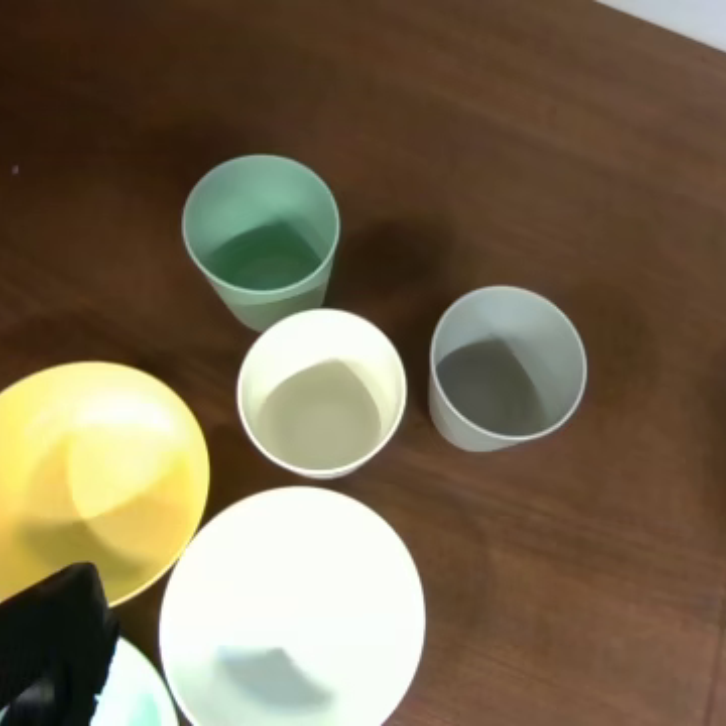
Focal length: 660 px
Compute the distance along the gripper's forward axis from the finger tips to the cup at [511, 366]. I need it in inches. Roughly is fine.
Something like 11 inches.
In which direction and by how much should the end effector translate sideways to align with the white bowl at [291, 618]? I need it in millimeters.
71 millimeters left, roughly.
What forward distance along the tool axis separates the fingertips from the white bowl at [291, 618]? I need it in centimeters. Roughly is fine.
I'd say 18 centimeters.
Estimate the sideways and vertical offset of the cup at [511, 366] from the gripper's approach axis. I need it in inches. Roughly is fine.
Shift 2 inches right and 4 inches down.
